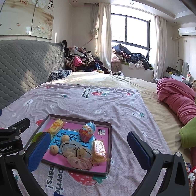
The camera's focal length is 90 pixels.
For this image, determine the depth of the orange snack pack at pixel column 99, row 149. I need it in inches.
Approximately 10.4 in.
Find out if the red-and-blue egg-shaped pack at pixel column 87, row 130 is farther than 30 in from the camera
no
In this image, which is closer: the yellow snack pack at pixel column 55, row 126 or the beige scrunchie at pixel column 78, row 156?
The nearer one is the beige scrunchie.
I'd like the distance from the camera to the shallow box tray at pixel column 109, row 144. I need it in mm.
It's 312 mm away.
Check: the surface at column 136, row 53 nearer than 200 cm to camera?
no
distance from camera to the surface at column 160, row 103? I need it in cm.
I'd estimate 69.2 cm.
